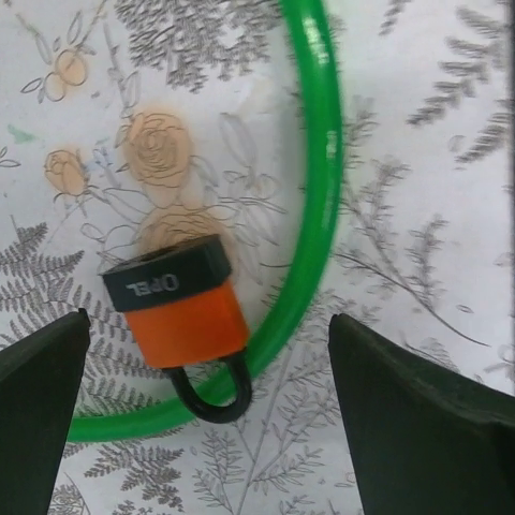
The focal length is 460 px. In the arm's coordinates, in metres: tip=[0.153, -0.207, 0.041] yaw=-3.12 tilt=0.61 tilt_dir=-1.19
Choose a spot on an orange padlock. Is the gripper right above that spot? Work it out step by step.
Orange padlock: at (188, 323)
Where the gripper would land: (219, 304)
Offset right in the picture ≈ -0.010 m
Offset up in the picture ≈ -0.008 m
Picture right, in the arm's axes = (cos(yaw), sin(yaw)) = (cos(-3.12), sin(-3.12)) = (-1.000, -0.022)
Picture up, in the arm's axes = (-sin(yaw), cos(yaw)) = (0.022, -1.000)
Move = offset right × picture right + offset up × picture up = -0.010 × (-1.000, -0.022) + (-0.008) × (0.022, -1.000) = (0.010, 0.008) m
Goal = tip + move = (0.153, -0.207) + (0.010, 0.008) = (0.163, -0.199) m
Length of the move = √(0.010² + 0.008²) = 0.013 m
Lined up (within 0.02 m)? 0.013 < 0.02, so yes
